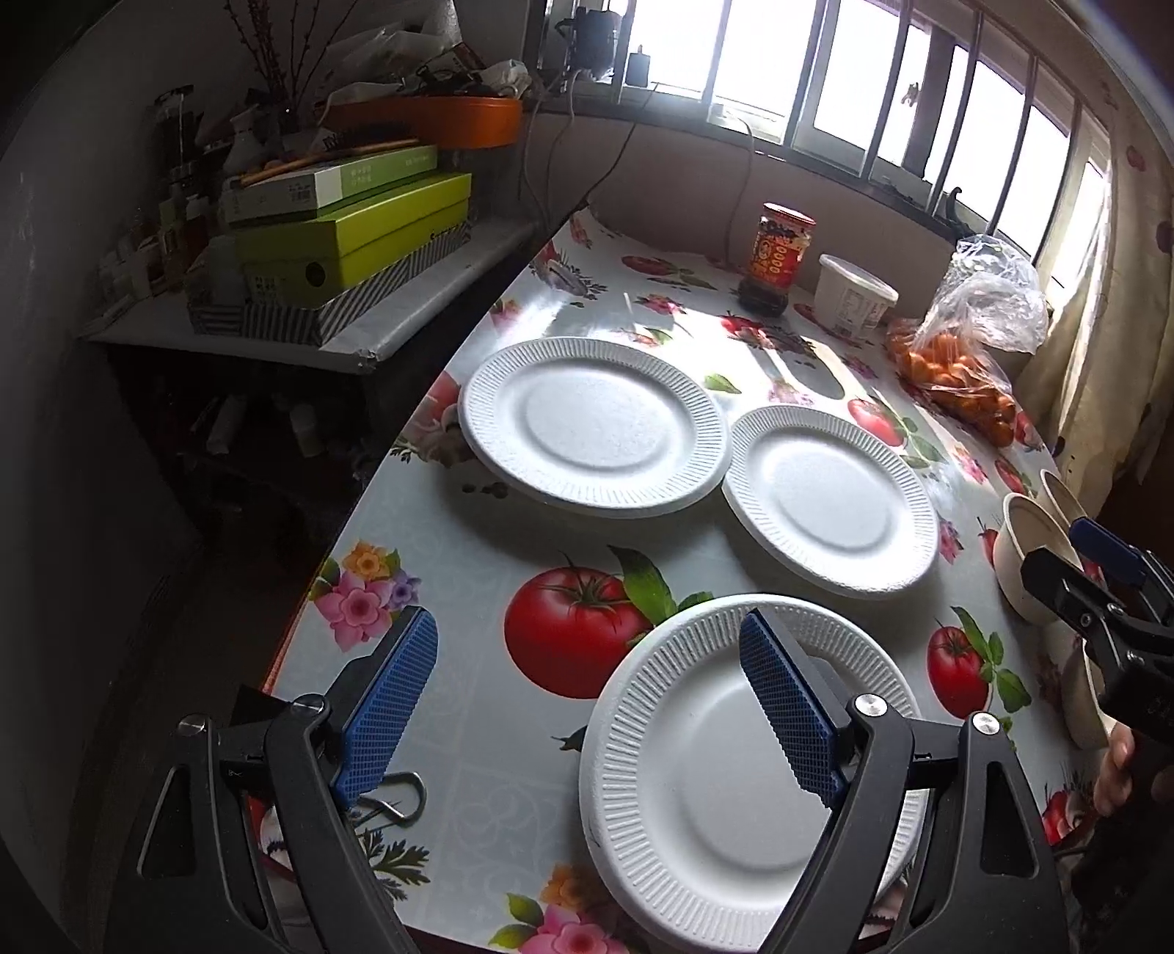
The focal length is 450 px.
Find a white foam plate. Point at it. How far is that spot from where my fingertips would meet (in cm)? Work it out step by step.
Where the fingertips would meet: at (583, 610), depth ~ 13.1 cm
White foam plate: at (593, 425), depth ~ 28.8 cm
Ahead = object depth - fingertip depth = 28.8 - 13.1 = 15.7 cm
Right of the fingertips ~ 0.6 cm
Down from the fingertips ~ -7.8 cm
Straight-line distance = sqrt(ahead**2 + right**2 + down**2) = sqrt(15.7**2 + 0.6**2 + (-7.8)**2) = 17.5 cm
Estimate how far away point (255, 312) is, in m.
0.325
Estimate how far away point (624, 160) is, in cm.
56.2
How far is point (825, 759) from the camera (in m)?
0.062
